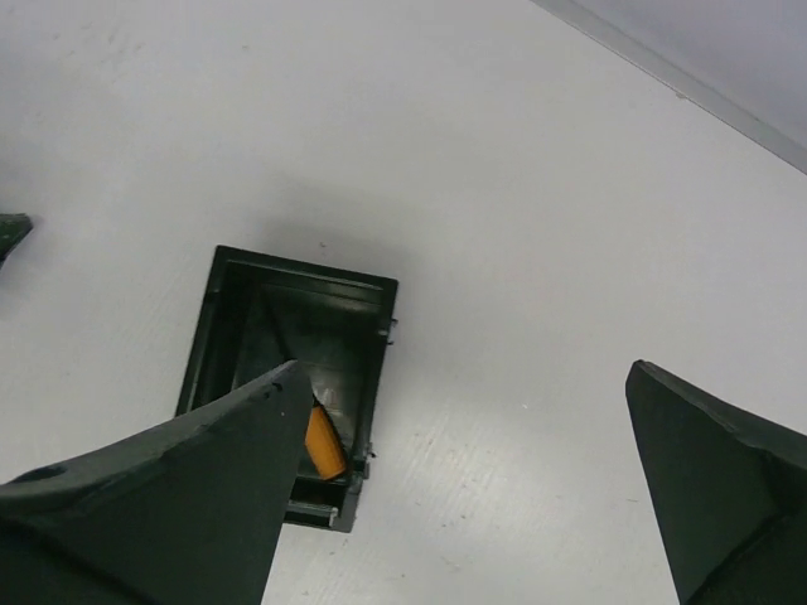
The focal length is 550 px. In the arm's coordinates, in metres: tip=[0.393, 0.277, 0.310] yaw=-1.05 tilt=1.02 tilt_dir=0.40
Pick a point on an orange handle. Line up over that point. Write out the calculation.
Orange handle: pixel (324, 444)
Where the gripper would land: (407, 377)
Gap right in the image ≈ -0.060 m
Gap up in the image ≈ -0.049 m
Image right, in the arm's axes = (cos(yaw), sin(yaw)) = (cos(-1.05), sin(-1.05)) = (0.498, -0.867)
Image up, in the arm's axes = (-sin(yaw), cos(yaw)) = (0.867, 0.498)
Move = gap right · image right + gap up · image up = -0.060 · (0.498, -0.867) + (-0.049) · (0.867, 0.498) = (-0.072, 0.028) m
New position = tip + move = (0.393, 0.277) + (-0.072, 0.028) = (0.321, 0.305) m
Length of the move = √((-0.072)² + 0.028²) = 0.077 m
Lined up before the move (within 0.02 m)? 0.077 ≥ 0.02, so no
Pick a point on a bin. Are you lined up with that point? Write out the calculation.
Bin: pixel (270, 300)
Where the gripper would land: (407, 377)
Gap right in the image ≈ -0.106 m
Gap up in the image ≈ 0.060 m
Image right, in the arm's axes = (cos(yaw), sin(yaw)) = (cos(-1.05), sin(-1.05)) = (0.498, -0.867)
Image up, in the arm's axes = (-sin(yaw), cos(yaw)) = (0.867, 0.498)
Move = gap right · image right + gap up · image up = -0.106 · (0.498, -0.867) + 0.060 · (0.867, 0.498) = (-0.001, 0.122) m
New position = tip + move = (0.393, 0.277) + (-0.001, 0.122) = (0.392, 0.399) m
Length of the move = √((-0.001)² + 0.122²) = 0.122 m
Lined up (within 0.02 m)? 0.122 ≥ 0.02, so no
